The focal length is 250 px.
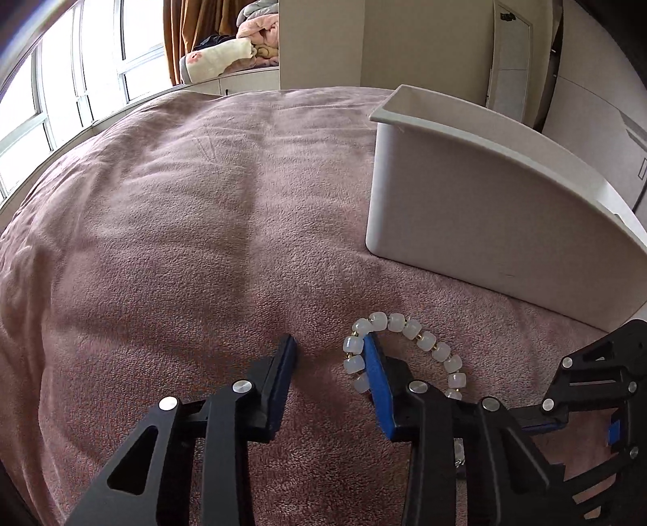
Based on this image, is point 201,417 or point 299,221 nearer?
point 201,417

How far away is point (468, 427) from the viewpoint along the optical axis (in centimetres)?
6.1

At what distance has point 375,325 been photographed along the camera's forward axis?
12.6 cm

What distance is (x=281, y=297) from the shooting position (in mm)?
132

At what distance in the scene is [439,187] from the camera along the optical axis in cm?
11.0

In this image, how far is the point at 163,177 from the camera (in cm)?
18.4

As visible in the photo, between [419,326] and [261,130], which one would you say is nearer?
[419,326]

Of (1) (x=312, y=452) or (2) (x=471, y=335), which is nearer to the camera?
(1) (x=312, y=452)

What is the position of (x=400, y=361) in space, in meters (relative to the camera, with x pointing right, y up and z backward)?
(0.031, -0.034, -0.096)

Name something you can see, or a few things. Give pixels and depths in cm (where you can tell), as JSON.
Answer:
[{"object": "white bin", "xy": [485, 211], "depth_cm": 10.7}, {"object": "white bead bracelet", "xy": [421, 342]}, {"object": "pink blanket", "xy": [182, 223], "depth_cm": 15.0}]

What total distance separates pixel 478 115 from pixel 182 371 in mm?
312

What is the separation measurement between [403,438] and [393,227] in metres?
0.114

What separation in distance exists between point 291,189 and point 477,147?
5.84 inches

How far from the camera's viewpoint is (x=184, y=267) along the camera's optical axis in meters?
0.130

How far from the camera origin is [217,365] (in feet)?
0.346

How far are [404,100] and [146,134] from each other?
373 millimetres

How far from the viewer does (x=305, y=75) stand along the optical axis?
85.3 cm

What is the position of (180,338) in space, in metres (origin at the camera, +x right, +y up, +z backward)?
(-0.073, -0.030, -0.106)
